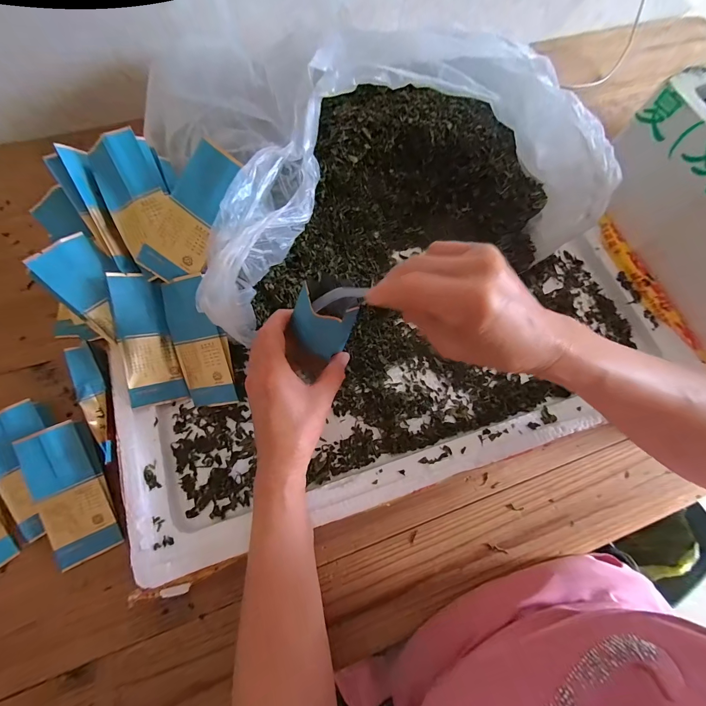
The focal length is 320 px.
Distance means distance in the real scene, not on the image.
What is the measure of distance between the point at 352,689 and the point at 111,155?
59.1cm

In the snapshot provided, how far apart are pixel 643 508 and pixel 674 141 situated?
15.19 inches

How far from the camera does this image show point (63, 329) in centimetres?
38.0

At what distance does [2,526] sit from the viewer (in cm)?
30.4

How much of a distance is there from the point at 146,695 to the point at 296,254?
1.423 feet

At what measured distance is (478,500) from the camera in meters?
0.340

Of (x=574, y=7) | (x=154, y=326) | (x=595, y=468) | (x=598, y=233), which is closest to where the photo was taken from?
(x=154, y=326)

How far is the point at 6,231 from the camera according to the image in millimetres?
420

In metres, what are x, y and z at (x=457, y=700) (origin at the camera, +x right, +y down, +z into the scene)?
(0.068, 0.227, 0.206)

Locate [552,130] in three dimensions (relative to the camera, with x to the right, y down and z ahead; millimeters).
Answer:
(179, -200, 284)

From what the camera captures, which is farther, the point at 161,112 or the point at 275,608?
the point at 161,112

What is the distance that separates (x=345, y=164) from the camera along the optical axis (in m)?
0.373

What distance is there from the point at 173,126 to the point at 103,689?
529 mm

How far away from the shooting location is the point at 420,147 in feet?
1.235

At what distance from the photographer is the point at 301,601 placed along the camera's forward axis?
24.2 centimetres

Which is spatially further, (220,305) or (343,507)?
(343,507)

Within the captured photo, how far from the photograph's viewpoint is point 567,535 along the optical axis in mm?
334

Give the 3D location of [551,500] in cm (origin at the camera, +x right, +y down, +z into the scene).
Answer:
(21.6, 16.0, 34.2)

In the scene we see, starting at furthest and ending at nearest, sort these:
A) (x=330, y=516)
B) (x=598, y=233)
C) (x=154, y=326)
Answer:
(x=598, y=233)
(x=154, y=326)
(x=330, y=516)

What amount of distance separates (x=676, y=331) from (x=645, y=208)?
144mm

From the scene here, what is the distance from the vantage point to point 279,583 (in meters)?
0.241

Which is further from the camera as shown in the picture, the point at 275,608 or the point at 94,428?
the point at 94,428

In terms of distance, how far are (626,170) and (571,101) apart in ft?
0.611
